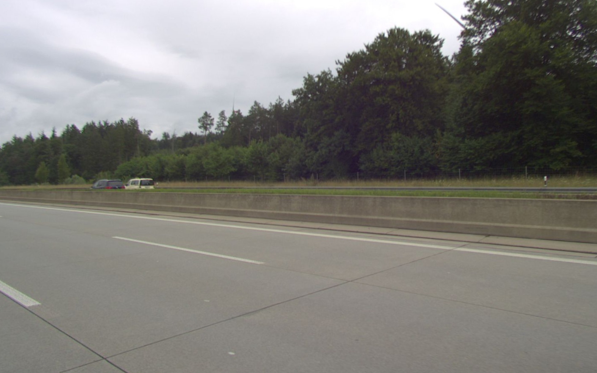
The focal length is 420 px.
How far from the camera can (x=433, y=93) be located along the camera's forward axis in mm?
55339

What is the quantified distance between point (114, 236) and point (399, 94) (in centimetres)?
4668

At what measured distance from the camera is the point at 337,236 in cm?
1134

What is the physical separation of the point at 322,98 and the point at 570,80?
3173 cm

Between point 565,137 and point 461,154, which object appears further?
point 461,154

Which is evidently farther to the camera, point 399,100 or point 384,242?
point 399,100

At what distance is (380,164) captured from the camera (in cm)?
5275

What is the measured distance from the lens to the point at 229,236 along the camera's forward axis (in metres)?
11.8

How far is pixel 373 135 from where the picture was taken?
180ft

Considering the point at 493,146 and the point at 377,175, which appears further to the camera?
the point at 377,175

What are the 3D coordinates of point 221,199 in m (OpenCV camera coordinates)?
(-3.25, 0.54, 18.15)

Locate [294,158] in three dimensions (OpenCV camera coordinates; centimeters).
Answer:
(-73, -504, 7754)

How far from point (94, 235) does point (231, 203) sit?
6210 millimetres

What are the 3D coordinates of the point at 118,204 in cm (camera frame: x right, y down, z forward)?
(-1049, 101, 2510)

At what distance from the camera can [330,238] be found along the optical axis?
10849mm

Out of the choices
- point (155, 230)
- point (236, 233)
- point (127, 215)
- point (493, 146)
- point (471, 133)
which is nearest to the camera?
point (236, 233)

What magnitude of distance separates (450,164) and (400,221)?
45.8 m

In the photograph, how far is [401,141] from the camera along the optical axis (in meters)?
51.6

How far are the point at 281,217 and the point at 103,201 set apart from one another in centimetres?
1577

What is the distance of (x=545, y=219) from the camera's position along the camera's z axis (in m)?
9.54

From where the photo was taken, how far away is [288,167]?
7544 centimetres

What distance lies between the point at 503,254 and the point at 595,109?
1744 inches

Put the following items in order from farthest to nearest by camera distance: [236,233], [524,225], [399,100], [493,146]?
[399,100] > [493,146] > [236,233] > [524,225]
